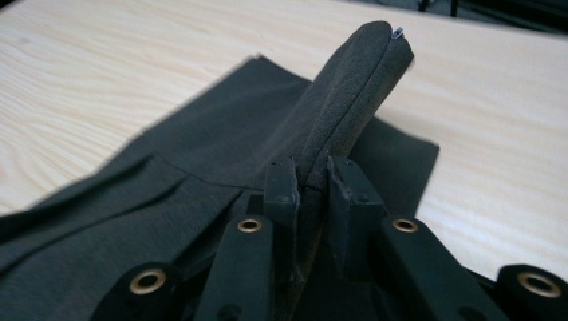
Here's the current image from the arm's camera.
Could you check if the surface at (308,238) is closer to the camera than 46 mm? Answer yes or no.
No.
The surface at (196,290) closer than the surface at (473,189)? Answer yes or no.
Yes.
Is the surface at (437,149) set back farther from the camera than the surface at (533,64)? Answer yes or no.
No.
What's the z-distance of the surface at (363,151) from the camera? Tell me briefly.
231 mm or so.
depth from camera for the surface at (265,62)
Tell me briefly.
Maybe 303 mm.
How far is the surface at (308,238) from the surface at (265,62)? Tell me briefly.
I'd say 245 mm.
